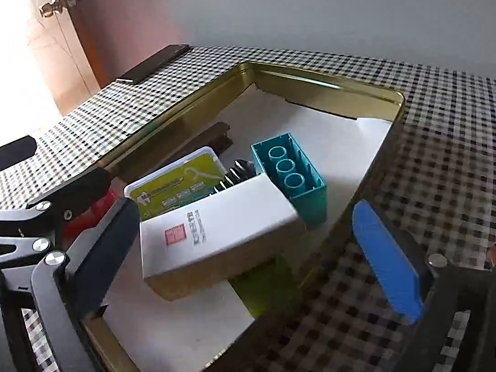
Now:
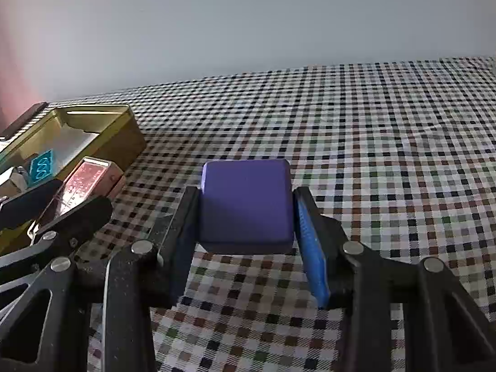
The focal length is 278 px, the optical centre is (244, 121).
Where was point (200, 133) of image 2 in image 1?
[458, 142]
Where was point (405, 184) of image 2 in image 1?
out of view
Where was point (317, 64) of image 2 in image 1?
out of view
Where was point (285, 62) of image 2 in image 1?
out of view
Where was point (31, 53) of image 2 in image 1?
out of view
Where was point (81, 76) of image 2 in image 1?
[247, 24]
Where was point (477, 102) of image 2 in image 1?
out of view
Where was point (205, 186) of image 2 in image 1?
moved
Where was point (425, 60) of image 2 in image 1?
out of view
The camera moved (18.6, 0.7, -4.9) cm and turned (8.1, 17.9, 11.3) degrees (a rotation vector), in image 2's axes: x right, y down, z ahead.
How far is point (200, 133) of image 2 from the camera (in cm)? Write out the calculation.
Match in image 1: (458, 142)
Lens distortion: too large to triangulate
Depth: about 31.0 cm
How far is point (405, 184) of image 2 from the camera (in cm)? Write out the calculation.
Match in image 1: out of view, so can't triangulate
Depth: about 18.4 cm
